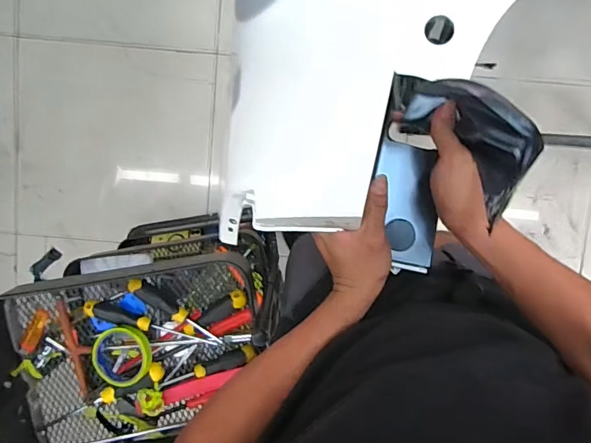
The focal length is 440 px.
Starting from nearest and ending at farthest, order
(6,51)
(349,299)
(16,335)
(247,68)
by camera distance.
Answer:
(349,299)
(247,68)
(16,335)
(6,51)

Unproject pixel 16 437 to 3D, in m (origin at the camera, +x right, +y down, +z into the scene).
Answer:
(-0.446, 0.346, 0.690)

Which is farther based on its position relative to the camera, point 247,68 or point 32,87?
point 32,87

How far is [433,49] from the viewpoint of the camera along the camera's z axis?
0.53 metres

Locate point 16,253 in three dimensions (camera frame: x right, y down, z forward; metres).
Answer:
(-0.910, 0.105, 1.417)

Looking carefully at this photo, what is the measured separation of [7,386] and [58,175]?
0.84 meters

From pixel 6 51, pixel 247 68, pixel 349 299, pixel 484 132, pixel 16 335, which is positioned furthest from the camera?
pixel 6 51

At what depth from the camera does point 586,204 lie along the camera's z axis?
1402 mm

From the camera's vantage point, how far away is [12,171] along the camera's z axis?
1.41m

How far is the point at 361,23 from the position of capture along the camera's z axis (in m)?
0.55

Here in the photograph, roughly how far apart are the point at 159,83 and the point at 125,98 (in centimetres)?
11.6

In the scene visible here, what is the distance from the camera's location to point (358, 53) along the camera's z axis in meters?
0.56

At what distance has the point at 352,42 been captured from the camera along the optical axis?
21.79 inches

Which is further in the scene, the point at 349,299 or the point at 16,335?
the point at 16,335

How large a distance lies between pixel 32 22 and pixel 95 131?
369mm

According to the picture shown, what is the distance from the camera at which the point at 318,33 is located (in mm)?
553

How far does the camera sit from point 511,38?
55.72 inches

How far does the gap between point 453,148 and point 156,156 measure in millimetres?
1216

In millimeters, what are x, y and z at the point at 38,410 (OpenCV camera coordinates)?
(-438, 324, 738)

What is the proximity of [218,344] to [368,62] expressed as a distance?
470 mm

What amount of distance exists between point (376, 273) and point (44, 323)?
58.1cm

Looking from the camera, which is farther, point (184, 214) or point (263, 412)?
point (184, 214)

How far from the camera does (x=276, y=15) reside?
21.43 inches
